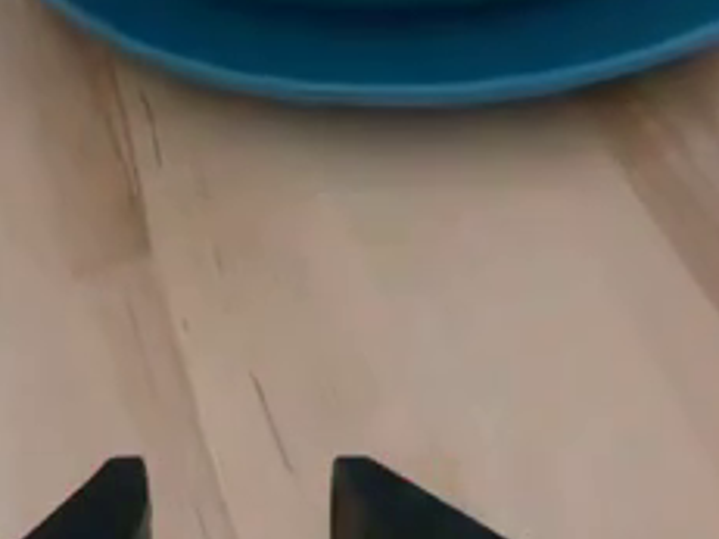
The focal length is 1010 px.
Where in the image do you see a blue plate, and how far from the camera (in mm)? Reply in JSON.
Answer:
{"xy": [446, 42], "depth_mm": 249}

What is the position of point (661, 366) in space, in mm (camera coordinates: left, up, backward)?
(-60, -20, -222)

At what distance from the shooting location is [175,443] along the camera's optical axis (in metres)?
0.209

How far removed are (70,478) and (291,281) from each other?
0.220 feet

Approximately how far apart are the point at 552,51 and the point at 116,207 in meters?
0.109

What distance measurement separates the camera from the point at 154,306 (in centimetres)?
22.9

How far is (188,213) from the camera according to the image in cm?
24.5

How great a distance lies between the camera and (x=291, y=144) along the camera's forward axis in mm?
257

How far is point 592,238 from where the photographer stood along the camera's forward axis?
24.0cm

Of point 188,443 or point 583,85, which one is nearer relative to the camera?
point 188,443

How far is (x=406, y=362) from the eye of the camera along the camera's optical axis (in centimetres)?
22.1

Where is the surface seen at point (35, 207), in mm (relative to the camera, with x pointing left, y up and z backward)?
(82, 16, -246)

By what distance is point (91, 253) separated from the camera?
238 millimetres

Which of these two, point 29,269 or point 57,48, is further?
point 57,48

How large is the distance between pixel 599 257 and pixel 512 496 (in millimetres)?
62

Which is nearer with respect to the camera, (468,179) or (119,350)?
(119,350)

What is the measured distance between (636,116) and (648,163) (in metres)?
0.015

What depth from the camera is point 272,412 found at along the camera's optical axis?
214mm
